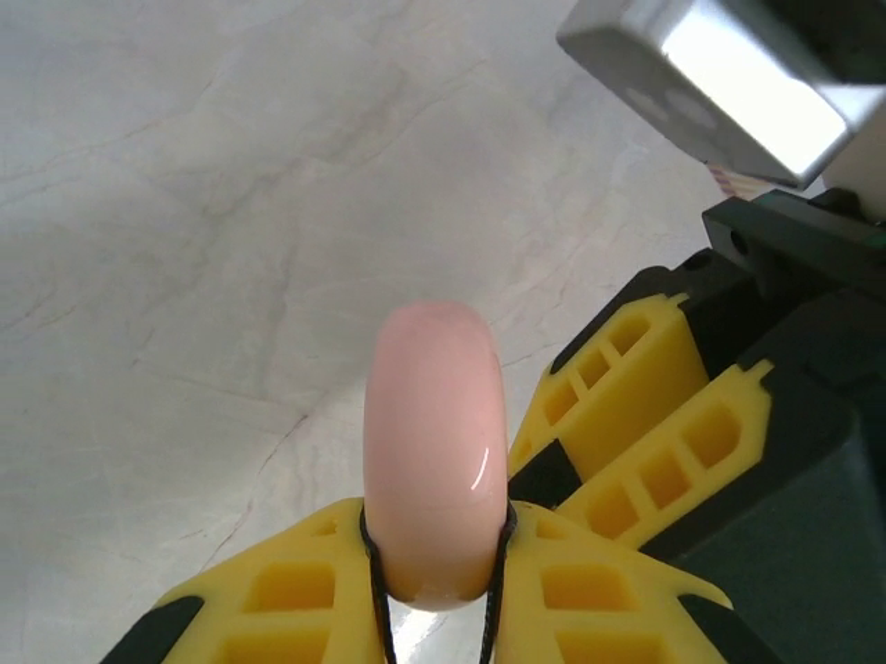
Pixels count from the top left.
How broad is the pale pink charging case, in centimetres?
approx. 1.9 centimeters
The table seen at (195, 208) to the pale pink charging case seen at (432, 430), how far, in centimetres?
approx. 16.8 centimeters
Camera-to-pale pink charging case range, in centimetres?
approx. 6.8 centimeters
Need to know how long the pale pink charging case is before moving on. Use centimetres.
approx. 4.3 centimeters
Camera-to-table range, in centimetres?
approx. 19.9 centimeters
